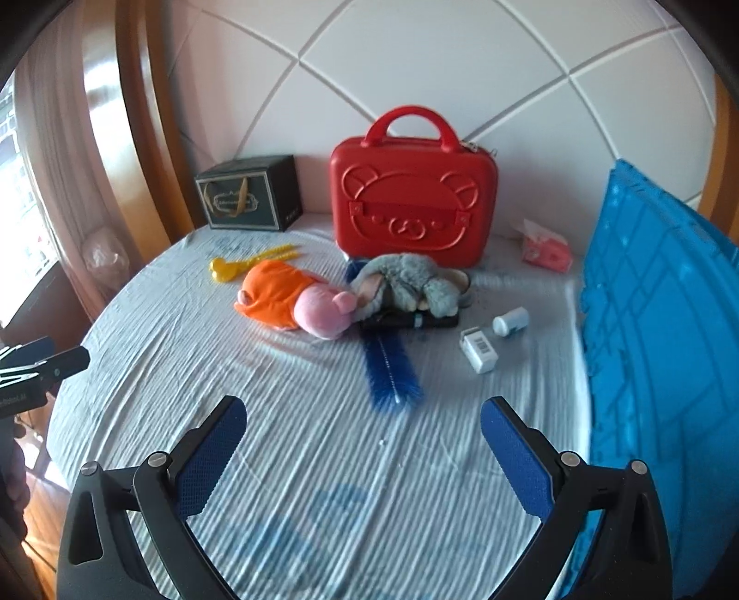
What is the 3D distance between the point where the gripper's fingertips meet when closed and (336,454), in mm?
219

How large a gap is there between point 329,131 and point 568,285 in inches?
25.11

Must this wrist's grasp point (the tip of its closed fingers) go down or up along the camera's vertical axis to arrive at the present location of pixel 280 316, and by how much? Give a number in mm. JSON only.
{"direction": "up", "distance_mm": 34}

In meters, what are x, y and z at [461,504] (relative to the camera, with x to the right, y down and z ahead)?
(0.107, 0.210, 0.250)

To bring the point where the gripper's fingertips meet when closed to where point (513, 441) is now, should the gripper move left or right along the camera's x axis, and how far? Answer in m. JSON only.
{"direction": "right", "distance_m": 0.050}

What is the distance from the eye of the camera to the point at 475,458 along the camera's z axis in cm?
28.6

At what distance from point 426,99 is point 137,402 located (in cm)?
79.4

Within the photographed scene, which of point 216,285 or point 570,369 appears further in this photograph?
point 216,285

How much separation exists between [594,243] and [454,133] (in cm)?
28.1

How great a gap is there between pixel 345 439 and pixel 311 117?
670mm

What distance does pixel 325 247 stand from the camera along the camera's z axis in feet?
2.00

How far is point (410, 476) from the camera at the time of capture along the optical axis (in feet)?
0.92

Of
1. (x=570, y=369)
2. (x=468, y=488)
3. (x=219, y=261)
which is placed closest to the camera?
(x=468, y=488)

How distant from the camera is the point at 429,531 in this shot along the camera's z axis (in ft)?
0.76

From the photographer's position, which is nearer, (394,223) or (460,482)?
(460,482)

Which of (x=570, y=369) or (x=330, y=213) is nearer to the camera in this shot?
(x=570, y=369)

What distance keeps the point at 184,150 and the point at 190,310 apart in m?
0.57

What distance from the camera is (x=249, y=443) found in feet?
1.03

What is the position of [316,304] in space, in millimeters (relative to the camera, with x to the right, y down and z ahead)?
(-64, -14, 377)

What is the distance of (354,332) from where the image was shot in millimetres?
435

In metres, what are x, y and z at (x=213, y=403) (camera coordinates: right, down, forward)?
(-0.218, 0.128, 0.354)

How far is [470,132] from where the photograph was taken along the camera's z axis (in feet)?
1.57

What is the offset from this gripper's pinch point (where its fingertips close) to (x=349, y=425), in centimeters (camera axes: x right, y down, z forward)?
(-1.9, 10.0, 20.0)

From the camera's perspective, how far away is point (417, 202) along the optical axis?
1.421 ft

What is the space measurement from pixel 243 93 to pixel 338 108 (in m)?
0.28

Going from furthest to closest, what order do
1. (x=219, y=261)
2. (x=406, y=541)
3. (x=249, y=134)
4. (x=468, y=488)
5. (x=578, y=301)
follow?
(x=249, y=134), (x=219, y=261), (x=578, y=301), (x=468, y=488), (x=406, y=541)

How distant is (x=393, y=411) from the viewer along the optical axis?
13.40 inches
